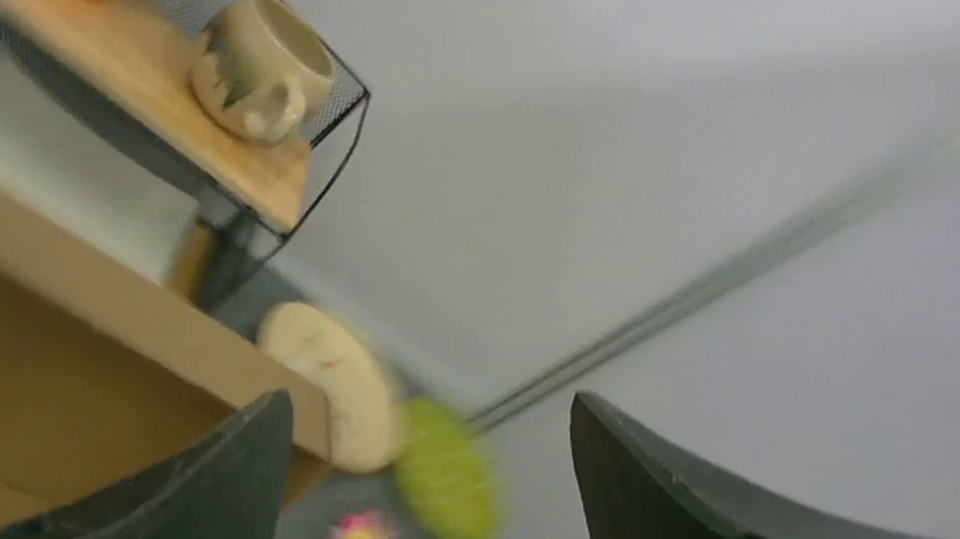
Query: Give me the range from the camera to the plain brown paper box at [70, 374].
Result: Approx. 0.317m
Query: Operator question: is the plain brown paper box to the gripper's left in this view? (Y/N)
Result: Y
